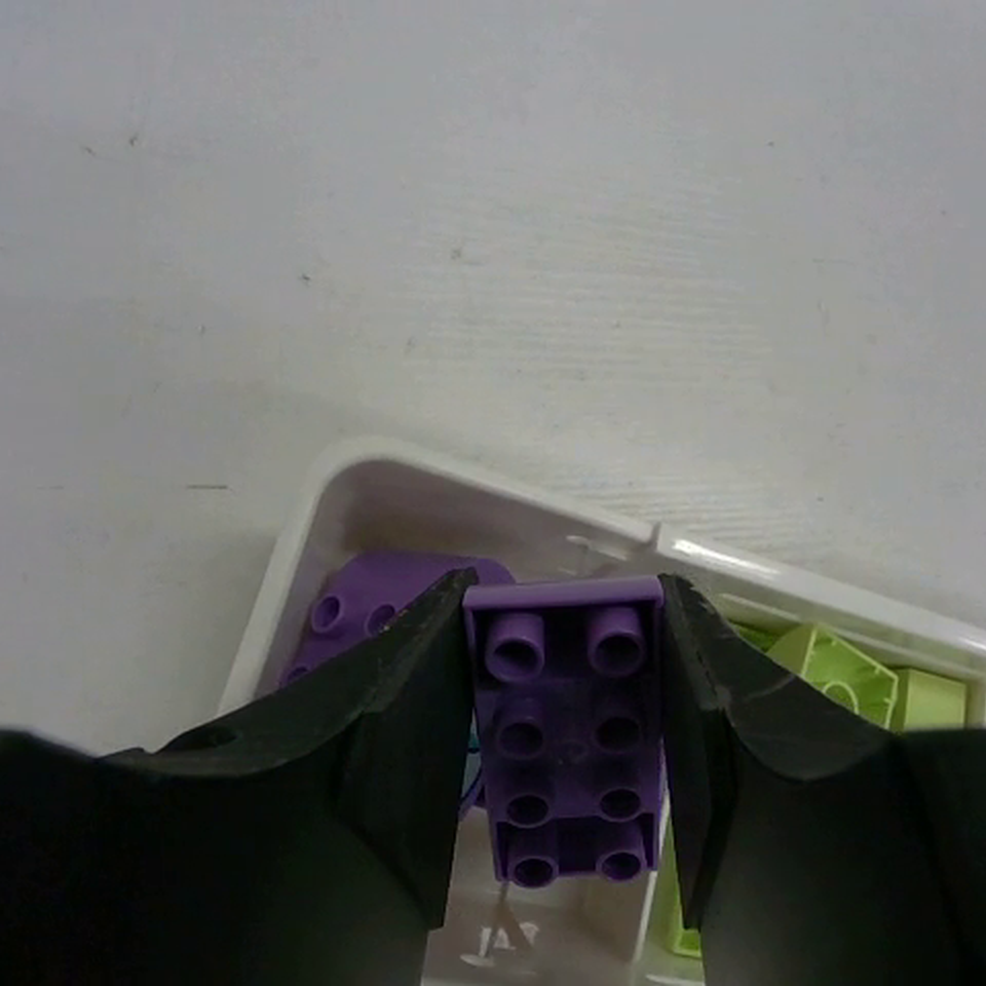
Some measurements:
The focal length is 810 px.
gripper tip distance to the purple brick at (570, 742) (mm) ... 27
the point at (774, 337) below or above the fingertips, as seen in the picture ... above
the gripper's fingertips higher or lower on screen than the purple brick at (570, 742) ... higher
